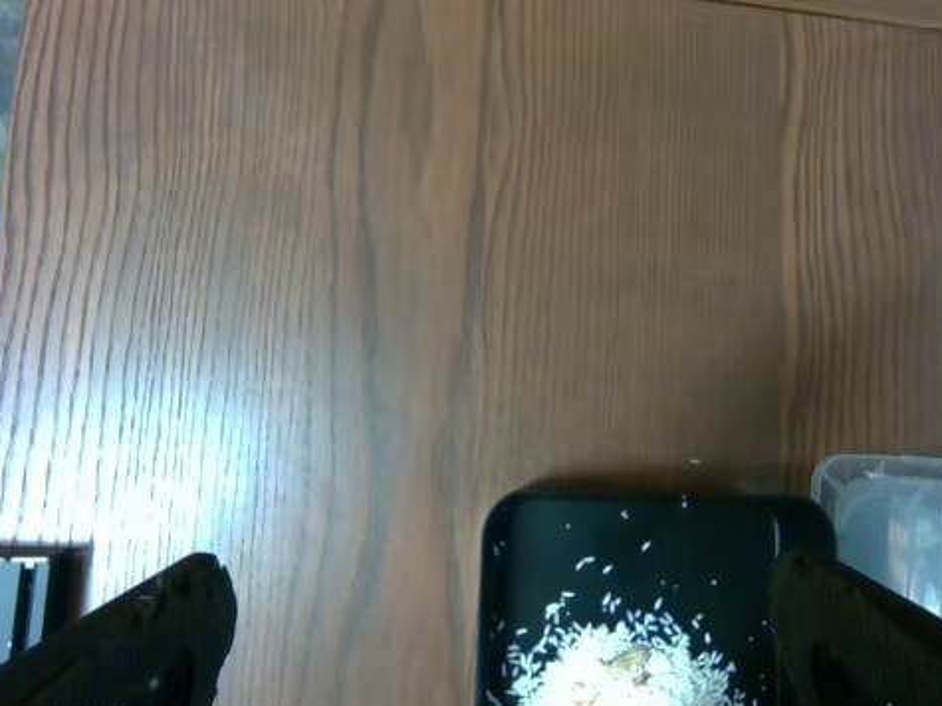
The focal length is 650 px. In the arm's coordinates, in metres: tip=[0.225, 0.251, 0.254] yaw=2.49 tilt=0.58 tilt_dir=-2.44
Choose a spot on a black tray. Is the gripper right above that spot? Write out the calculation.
Black tray: at (718, 536)
Spot straight below the gripper: (426, 471)
Gap right in the picture: about 0.168 m
Gap up in the picture: about -0.036 m
Picture right, in the arm's axes = (cos(yaw), sin(yaw)) = (cos(2.49), sin(2.49)) = (-0.795, 0.606)
Picture up, in the arm's axes = (-sin(yaw), cos(yaw)) = (-0.606, -0.795)
Move = gap right * picture right + gap up * picture up = 0.168 * (-0.795, 0.606) + (-0.036) * (-0.606, -0.795) = (-0.112, 0.130) m
New position = tip + move = (0.225, 0.251) + (-0.112, 0.130) = (0.113, 0.381) m
Length of the move = sqrt((-0.112)^2 + 0.130^2) = 0.172 m
Lined up (within 0.02 m)? 0.172 >= 0.02, so no
